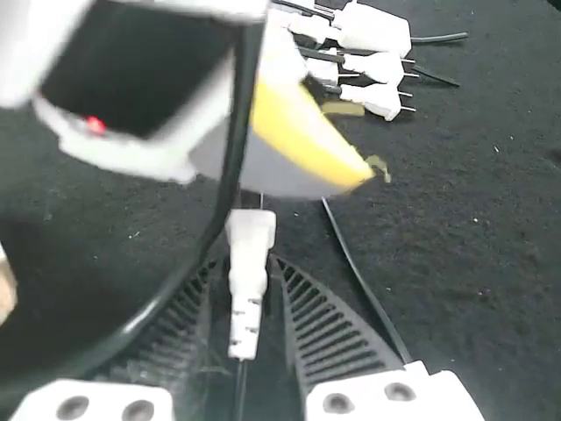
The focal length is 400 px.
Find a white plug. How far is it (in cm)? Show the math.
Location: (379, 98)
Endpoints: (377, 84), (377, 114)
Apparent size = 114 - 84 = 30 px
True size: about 1.9 cm
Distance from the camera = focal length * true size / apparent size = 400 * 1.9 / 30 = 25.3 cm
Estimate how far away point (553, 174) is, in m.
0.259
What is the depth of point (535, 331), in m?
0.204
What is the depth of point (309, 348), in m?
0.089
